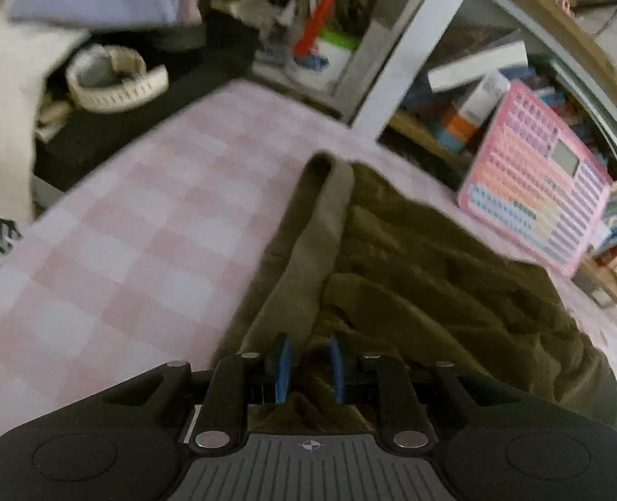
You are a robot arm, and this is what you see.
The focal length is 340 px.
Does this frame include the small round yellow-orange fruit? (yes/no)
No
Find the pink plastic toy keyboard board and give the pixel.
(x=542, y=191)
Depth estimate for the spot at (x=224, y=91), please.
0.375 m
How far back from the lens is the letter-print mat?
Letter-print mat not found
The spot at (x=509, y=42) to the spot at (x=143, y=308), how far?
0.504 m
